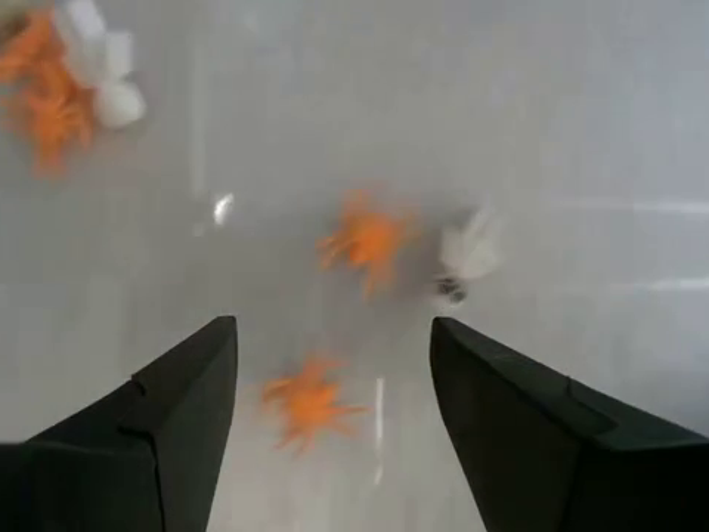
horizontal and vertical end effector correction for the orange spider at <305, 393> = left by 0.3 in, then down by 1.5 in
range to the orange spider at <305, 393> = 6.1 in
